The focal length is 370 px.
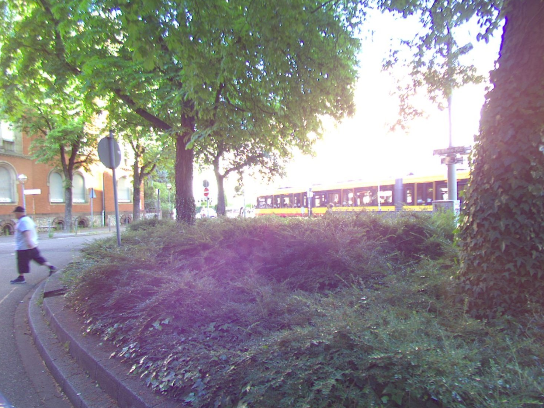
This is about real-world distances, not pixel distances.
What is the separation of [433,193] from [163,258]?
74.6ft

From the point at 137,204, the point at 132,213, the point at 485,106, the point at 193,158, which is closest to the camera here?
the point at 485,106

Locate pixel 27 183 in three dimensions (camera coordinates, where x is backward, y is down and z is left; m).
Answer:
(-26.15, -1.35, 17.09)

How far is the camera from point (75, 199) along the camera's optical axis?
3052 cm

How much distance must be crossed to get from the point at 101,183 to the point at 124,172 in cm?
251

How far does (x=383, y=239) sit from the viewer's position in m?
6.25

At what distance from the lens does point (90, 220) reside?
103ft

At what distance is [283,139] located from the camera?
57.2 feet

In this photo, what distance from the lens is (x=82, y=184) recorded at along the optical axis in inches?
1228

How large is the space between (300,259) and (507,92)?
3586 mm

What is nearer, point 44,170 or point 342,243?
point 342,243

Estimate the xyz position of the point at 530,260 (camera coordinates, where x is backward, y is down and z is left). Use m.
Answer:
(-2.98, 0.45, -2.13)

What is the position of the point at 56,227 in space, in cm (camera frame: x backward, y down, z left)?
(-2842, 176, 1637)

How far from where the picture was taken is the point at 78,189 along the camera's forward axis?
30.8 meters

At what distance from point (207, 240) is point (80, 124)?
21.9 meters

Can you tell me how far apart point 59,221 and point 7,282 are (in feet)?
75.4

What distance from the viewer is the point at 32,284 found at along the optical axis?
7.89 meters

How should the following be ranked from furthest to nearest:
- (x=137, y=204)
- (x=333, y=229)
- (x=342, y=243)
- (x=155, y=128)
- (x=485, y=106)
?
(x=137, y=204) > (x=155, y=128) > (x=333, y=229) > (x=342, y=243) > (x=485, y=106)

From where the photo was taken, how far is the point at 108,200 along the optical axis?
1302 inches

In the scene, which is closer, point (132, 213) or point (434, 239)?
point (434, 239)

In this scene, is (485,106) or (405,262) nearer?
(485,106)

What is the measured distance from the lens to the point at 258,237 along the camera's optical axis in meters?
5.96

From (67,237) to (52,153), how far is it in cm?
532
